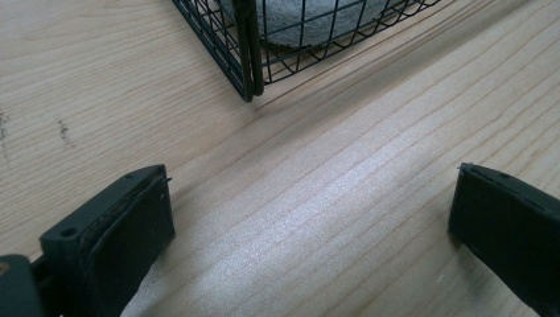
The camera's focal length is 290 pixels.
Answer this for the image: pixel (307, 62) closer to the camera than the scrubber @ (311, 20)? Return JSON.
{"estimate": false}
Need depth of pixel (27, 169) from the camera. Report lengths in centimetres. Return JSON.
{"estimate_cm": 10.7}
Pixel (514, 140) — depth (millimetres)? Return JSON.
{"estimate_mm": 111}
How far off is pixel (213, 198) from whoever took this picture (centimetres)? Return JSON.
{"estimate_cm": 10.2}
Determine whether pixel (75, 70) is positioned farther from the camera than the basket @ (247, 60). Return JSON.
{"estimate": true}
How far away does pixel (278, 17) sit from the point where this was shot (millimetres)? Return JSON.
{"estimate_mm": 110}
